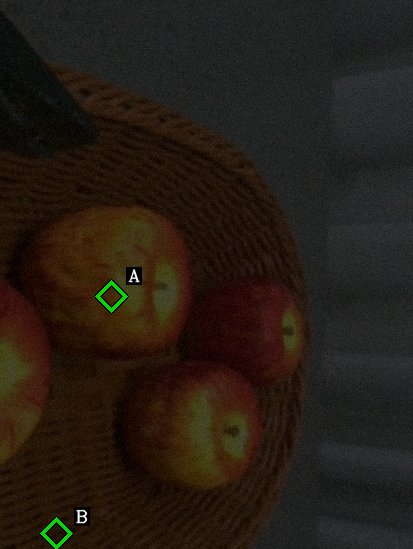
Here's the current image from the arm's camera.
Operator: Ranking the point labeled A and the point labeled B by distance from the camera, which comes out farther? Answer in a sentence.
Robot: Looking at the point labeled A and the point labeled B, the one further back is the point labeled B.
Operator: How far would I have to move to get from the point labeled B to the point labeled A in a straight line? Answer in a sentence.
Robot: A straight line from the point labeled B to the point labeled A would be 5.2 inches long.
